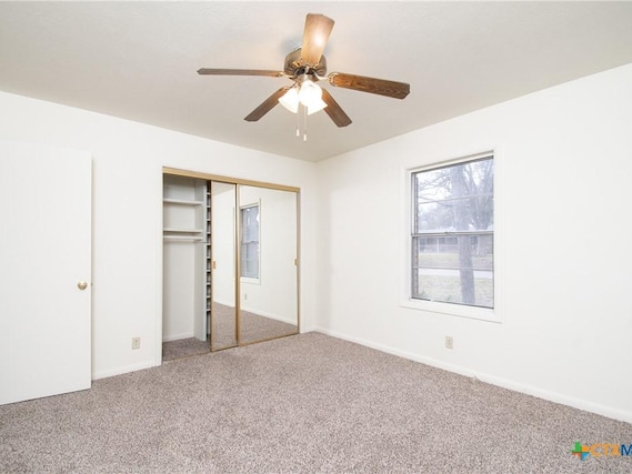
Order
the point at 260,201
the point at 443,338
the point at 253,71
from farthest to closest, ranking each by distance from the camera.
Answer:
the point at 260,201, the point at 443,338, the point at 253,71

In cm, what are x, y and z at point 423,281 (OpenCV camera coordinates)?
(115, 48, 349)

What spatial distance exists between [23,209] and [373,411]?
3.05 metres

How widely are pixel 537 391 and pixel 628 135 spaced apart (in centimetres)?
195

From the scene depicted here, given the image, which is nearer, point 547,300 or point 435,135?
point 547,300

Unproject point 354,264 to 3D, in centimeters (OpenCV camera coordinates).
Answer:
(48, 35, 407)

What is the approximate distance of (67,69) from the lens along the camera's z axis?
2208mm

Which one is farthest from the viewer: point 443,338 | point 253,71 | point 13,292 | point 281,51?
point 443,338

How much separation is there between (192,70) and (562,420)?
3.48 meters

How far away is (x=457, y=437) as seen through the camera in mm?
2018

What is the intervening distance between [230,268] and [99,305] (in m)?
1.38

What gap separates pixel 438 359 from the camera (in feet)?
10.5

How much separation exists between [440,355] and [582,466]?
144cm

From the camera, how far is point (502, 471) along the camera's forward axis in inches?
67.9

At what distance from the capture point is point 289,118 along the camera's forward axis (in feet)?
10.1

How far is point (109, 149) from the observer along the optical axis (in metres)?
2.99

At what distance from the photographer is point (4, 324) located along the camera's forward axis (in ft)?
7.80

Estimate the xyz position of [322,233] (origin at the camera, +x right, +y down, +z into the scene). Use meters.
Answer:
(0.09, -0.05, 4.53)

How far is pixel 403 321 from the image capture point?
351 cm

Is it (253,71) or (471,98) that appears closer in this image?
(253,71)

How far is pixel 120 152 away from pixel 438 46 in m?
2.84

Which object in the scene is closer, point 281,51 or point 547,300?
point 281,51

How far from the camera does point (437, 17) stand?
1749mm
